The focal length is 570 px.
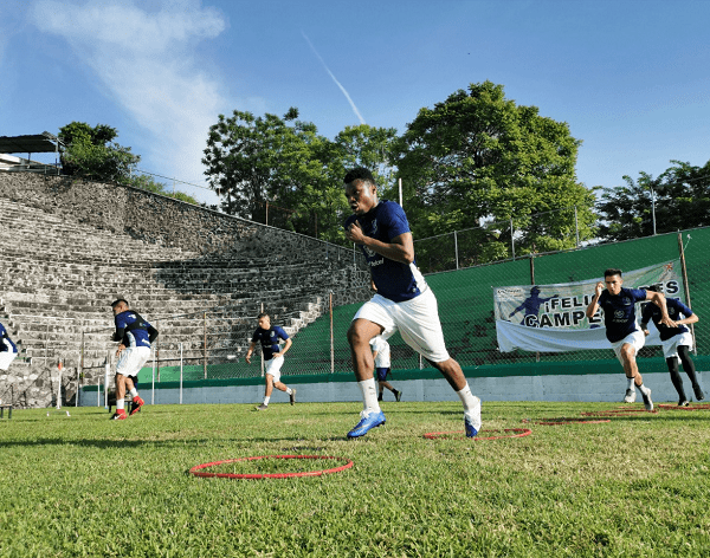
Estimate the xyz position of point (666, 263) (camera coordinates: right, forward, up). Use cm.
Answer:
(652, 1196, 33)

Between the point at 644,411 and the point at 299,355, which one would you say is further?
the point at 299,355

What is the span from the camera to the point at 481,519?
2109 mm

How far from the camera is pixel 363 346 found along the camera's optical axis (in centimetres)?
470

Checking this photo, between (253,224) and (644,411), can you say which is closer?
(644,411)

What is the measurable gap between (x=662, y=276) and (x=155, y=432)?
10.4 metres

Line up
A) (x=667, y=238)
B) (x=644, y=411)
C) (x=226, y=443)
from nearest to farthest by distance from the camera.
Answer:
(x=226, y=443) < (x=644, y=411) < (x=667, y=238)

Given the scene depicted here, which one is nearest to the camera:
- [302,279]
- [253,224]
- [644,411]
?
[644,411]

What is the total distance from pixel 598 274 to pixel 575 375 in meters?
4.97

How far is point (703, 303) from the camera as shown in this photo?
39.9 ft

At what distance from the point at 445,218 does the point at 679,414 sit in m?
21.8

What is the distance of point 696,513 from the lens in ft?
6.98

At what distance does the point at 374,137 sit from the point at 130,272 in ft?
63.5

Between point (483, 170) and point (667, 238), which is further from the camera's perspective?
point (483, 170)

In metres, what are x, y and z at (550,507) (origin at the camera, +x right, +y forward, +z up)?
(0.77, 2.25, -0.90)

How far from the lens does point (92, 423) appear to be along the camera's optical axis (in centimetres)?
845

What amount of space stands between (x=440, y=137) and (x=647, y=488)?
2845 centimetres

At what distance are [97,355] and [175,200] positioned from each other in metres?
15.8

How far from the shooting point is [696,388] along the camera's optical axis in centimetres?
905

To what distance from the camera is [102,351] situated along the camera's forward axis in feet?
68.7

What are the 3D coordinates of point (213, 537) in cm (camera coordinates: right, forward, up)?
(-49, 199, -90)

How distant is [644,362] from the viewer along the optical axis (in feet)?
36.1

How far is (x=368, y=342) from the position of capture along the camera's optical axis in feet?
15.4
